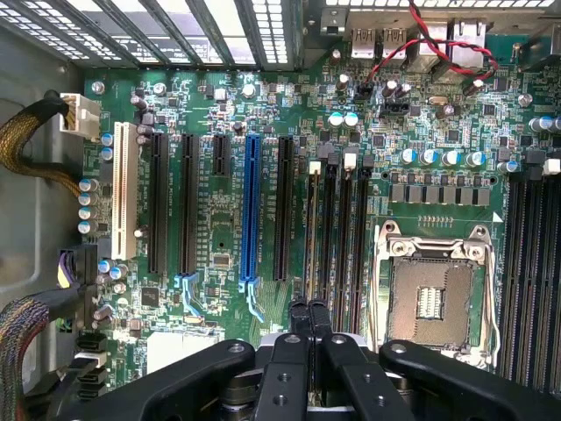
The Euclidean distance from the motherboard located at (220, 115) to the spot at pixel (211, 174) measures four centimetres.
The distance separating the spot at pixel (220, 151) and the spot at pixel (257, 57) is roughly six centimetres.
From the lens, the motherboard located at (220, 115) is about twenty-two centimetres away.
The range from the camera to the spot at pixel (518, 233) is twenty-one centimetres.
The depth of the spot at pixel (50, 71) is twenty-one centimetres.
